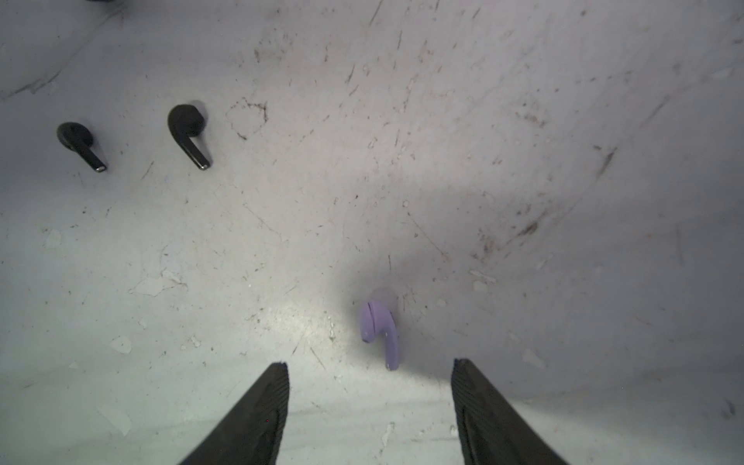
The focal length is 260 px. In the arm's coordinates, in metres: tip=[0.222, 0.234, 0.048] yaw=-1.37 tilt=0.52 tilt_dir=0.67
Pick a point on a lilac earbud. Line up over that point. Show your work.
Lilac earbud: pixel (378, 323)
Spot straight below the gripper: (381, 337)
Offset right in the picture ≈ -0.001 m
Offset up in the picture ≈ 0.007 m
Picture right, in the arm's axes = (cos(yaw), sin(yaw)) = (cos(-1.37), sin(-1.37)) = (0.199, -0.980)
Picture up, in the arm's axes = (-sin(yaw), cos(yaw)) = (0.980, 0.199)
Move = offset right · picture right + offset up · picture up = -0.001 · (0.199, -0.980) + 0.007 · (0.980, 0.199) = (0.007, 0.002) m
Target = tip + move = (0.222, 0.234) + (0.007, 0.002) = (0.229, 0.236) m
Distance to move = √(0.007² + 0.002²) = 0.007 m
Lined up before moving (within 0.02 m)? 0.007 < 0.02, so yes
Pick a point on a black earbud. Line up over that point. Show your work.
Black earbud: pixel (73, 134)
Spot straight below the gripper: (381, 337)
Offset right in the picture ≈ -0.181 m
Offset up in the picture ≈ 0.101 m
Picture right, in the arm's axes = (cos(yaw), sin(yaw)) = (cos(-1.37), sin(-1.37)) = (0.199, -0.980)
Picture up, in the arm's axes = (-sin(yaw), cos(yaw)) = (0.980, 0.199)
Move = offset right · picture right + offset up · picture up = -0.181 · (0.199, -0.980) + 0.101 · (0.980, 0.199) = (0.063, 0.197) m
Target = tip + move = (0.222, 0.234) + (0.063, 0.197) = (0.285, 0.431) m
Distance to move = √(0.063² + 0.197²) = 0.207 m
Lined up before moving (within 0.02 m)? 0.207 ≥ 0.02, so no
